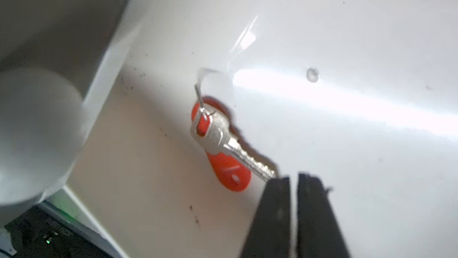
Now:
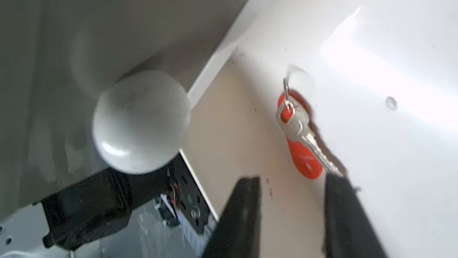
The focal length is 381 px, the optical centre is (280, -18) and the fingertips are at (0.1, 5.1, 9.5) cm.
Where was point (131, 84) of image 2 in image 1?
out of view
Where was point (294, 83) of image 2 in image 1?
[207, 88]
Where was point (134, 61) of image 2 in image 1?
out of view
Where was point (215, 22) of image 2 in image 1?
out of view
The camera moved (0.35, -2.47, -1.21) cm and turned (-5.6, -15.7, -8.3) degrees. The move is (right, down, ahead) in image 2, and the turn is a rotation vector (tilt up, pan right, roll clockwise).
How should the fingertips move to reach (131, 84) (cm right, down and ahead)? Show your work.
Match in image 1: out of view, so can't triangulate
Estimated depth ≈ 11.6 cm
Right of the camera ≈ -4.6 cm
Down from the camera ≈ 2.9 cm
Offset = (right, down, depth) − fingertips = (-4.6, 2.9, 11.6) − (0.1, 5.1, 9.5) = (-4.7, -2.2, 2.1) cm
Between the fingers? no
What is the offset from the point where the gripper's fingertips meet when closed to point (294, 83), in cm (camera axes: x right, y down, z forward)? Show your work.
Match in image 1: (207, 88)
Lens distortion: small
With the camera's turn undone = (207, 88) rotated by (5.6, 15.7, 8.3) degrees = (301, 43)
Parallax in y = 43 − 83 = -40 px
Pixels from centre = 43 − (-18) = 61 px
Depth = (focal length × move down − pixels from centre × move ahead) / parallax = (381 × (-2.47) − 61 × (-1.21)) / (-40) = (-941.07 − (-73.81)) / (-40) = -867.26 / (-40) = 21.7 cm
Right of the camera ≈ 0.8 cm
Down from the camera ≈ 5.4 cm
Offset = (right, down, depth) − fingertips = (0.8, 5.4, 21.7) − (0.1, 5.1, 9.5) = (0.7, 0.3, 12.2) cm
Between the fingers? no
